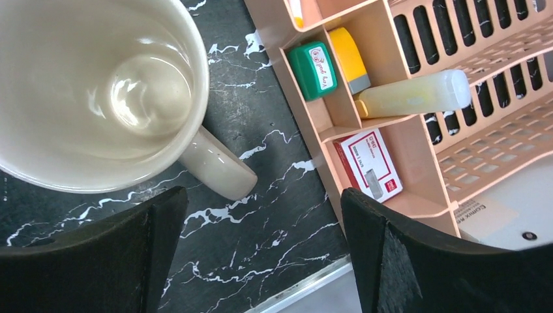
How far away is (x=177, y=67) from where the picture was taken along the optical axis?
228 millimetres

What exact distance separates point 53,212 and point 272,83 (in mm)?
218

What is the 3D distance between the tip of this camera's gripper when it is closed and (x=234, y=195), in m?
0.015

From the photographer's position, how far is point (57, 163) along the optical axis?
0.119 m

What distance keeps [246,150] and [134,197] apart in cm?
10.7

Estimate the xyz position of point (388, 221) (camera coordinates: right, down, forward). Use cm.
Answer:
(3.7, 2.1, 9.4)

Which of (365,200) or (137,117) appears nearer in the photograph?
(365,200)

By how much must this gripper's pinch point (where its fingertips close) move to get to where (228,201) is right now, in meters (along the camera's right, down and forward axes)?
(-0.038, 0.022, 0.117)

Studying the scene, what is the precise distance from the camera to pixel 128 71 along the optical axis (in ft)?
0.724

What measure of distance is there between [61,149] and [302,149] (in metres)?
0.191

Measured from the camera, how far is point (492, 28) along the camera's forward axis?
0.297m

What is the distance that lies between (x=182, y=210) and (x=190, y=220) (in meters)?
0.126

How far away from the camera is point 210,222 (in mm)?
266

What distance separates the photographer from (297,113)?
25.4 cm

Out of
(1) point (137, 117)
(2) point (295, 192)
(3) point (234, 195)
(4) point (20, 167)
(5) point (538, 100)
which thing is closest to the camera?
(4) point (20, 167)

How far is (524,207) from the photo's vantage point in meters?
0.218

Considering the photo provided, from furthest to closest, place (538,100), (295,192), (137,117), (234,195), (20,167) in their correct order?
(538,100)
(295,192)
(137,117)
(234,195)
(20,167)

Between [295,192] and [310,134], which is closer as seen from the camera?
[310,134]

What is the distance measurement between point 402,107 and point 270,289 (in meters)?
0.217

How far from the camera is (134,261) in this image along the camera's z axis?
94mm

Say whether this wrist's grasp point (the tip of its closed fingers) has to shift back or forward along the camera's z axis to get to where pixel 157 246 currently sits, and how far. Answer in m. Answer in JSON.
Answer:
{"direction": "back", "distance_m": 0.037}

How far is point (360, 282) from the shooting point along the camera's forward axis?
0.389 ft

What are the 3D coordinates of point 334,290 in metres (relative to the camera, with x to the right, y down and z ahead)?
(0.064, 0.146, 0.313)

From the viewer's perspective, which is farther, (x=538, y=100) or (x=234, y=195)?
(x=538, y=100)

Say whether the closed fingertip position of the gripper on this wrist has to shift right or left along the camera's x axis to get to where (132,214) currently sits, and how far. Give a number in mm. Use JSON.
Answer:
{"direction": "left", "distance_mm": 44}

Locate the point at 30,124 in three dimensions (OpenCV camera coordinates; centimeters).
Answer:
(-10.9, -1.5, 12.4)

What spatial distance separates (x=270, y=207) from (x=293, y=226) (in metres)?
0.032
